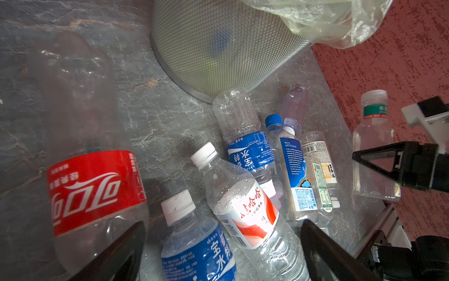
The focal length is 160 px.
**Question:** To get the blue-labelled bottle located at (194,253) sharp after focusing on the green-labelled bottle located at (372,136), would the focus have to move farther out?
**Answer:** no

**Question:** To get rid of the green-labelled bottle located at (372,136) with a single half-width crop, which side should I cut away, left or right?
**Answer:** right

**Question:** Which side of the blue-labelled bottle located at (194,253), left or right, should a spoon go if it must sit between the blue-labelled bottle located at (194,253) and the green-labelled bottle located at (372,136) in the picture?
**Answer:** right

